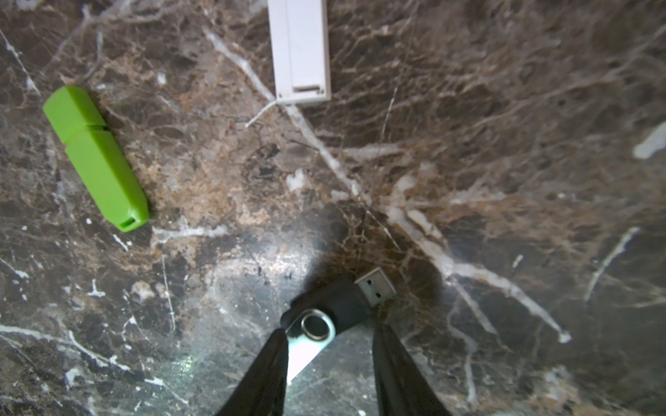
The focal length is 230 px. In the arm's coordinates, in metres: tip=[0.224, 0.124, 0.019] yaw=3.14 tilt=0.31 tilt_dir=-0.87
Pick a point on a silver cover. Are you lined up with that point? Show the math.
Silver cover: at (306, 351)
Where the gripper would land: (333, 339)
Offset right in the picture ≈ -0.011 m
Offset up in the picture ≈ -0.007 m
Picture right, in the arm's axes = (cos(yaw), sin(yaw)) = (cos(3.14), sin(3.14)) = (-1.000, 0.002)
Picture up, in the arm's axes = (-sin(yaw), cos(yaw)) = (-0.002, -1.000)
Move = offset right · picture right + offset up · picture up = -0.011 · (-1.000, 0.002) + (-0.007) · (-0.002, -1.000) = (0.011, 0.007) m
Target = tip + move = (0.224, 0.124) + (0.011, 0.007) = (0.235, 0.131) m
Distance to move = √(0.011² + 0.007²) = 0.013 m
Lined up (within 0.02 m)? 0.013 < 0.02, so yes
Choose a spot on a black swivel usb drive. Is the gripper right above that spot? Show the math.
Black swivel usb drive: at (342, 306)
Where the gripper would land: (333, 339)
Offset right in the picture ≈ 0.004 m
Offset up in the picture ≈ 0.014 m
Picture right, in the arm's axes = (cos(yaw), sin(yaw)) = (cos(3.14), sin(3.14)) = (-1.000, 0.002)
Picture up, in the arm's axes = (-sin(yaw), cos(yaw)) = (-0.002, -1.000)
Move = offset right · picture right + offset up · picture up = 0.004 · (-1.000, 0.002) + 0.014 · (-0.002, -1.000) = (-0.004, -0.014) m
Target = tip + move = (0.224, 0.124) + (-0.004, -0.014) = (0.220, 0.110) m
Distance to move = √((-0.004)² + (-0.014)²) = 0.015 m
Lined up (within 0.02 m)? 0.015 < 0.02, so yes
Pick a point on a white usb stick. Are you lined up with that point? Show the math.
White usb stick: at (301, 50)
Where the gripper would land: (333, 339)
Offset right in the picture ≈ -0.011 m
Offset up in the picture ≈ 0.100 m
Picture right, in the arm's axes = (cos(yaw), sin(yaw)) = (cos(3.14), sin(3.14)) = (-1.000, 0.002)
Picture up, in the arm's axes = (-sin(yaw), cos(yaw)) = (-0.002, -1.000)
Move = offset right · picture right + offset up · picture up = -0.011 · (-1.000, 0.002) + 0.100 · (-0.002, -1.000) = (0.011, -0.100) m
Target = tip + move = (0.224, 0.124) + (0.011, -0.100) = (0.235, 0.024) m
Distance to move = √(0.011² + (-0.100)²) = 0.101 m
Lined up (within 0.02 m)? 0.101 ≥ 0.02, so no
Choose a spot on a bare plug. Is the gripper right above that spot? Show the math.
Bare plug: at (375, 286)
Where the gripper would land: (333, 339)
Offset right in the picture ≈ 0.016 m
Offset up in the picture ≈ 0.019 m
Picture right, in the arm's axes = (cos(yaw), sin(yaw)) = (cos(3.14), sin(3.14)) = (-1.000, 0.002)
Picture up, in the arm's axes = (-sin(yaw), cos(yaw)) = (-0.002, -1.000)
Move = offset right · picture right + offset up · picture up = 0.016 · (-1.000, 0.002) + 0.019 · (-0.002, -1.000) = (-0.016, -0.019) m
Target = tip + move = (0.224, 0.124) + (-0.016, -0.019) = (0.208, 0.105) m
Distance to move = √((-0.016)² + (-0.019)²) = 0.025 m
Lined up (within 0.02 m)? 0.025 ≥ 0.02, so no
